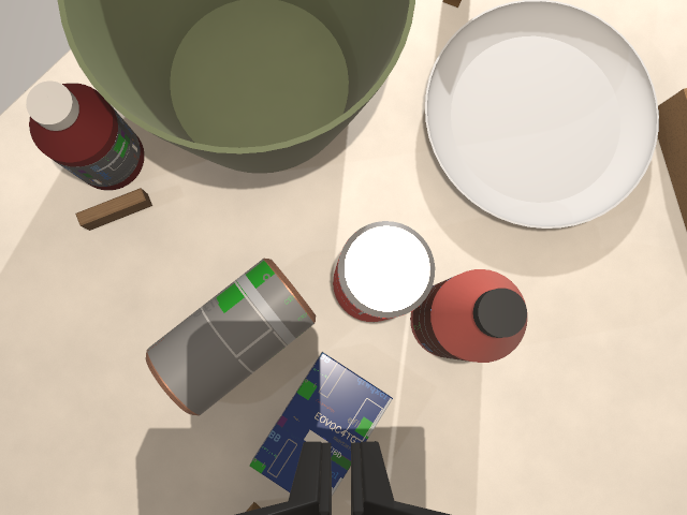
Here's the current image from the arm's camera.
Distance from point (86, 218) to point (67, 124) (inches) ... 4.3
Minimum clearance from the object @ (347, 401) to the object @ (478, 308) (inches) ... 1.9
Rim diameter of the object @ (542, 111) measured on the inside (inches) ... 7.9
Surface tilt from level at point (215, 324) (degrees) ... 22
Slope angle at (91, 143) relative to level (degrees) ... 58
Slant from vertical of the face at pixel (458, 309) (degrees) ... 30
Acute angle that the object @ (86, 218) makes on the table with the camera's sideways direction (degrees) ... 23
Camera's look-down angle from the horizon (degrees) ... 83
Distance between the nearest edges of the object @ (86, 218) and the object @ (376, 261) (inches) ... 6.5
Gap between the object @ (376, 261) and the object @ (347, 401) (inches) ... 1.5
